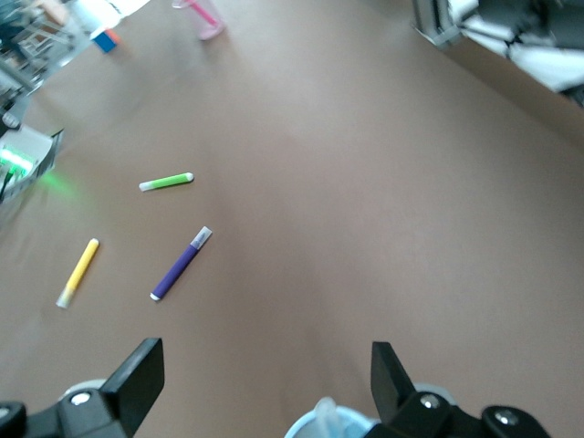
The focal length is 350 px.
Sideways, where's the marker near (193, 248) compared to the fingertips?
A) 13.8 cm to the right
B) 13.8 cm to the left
B

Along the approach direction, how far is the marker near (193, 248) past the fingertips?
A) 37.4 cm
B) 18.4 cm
A

